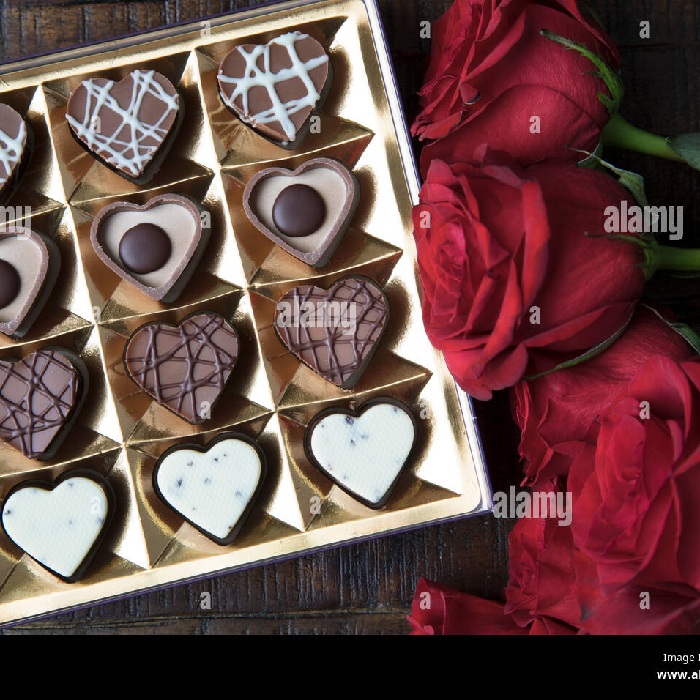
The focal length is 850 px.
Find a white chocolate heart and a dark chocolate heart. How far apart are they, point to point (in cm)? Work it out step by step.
White chocolate heart: pixel (363, 449), depth ≈ 22.1 cm
Dark chocolate heart: pixel (28, 399), depth ≈ 22.1 cm
Difference across the image ≈ 8.8 cm
Depth difference = 22.1 − 22.1 = 0.0 cm
Straight-line distance = √(difference across the image² + depth difference²) = √(8.8² + 0.0²) = 8.8 cm
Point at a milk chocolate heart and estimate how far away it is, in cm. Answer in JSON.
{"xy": [1, 277], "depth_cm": 22.2}
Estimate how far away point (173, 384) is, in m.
0.222
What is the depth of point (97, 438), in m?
0.227
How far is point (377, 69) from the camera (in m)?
0.223
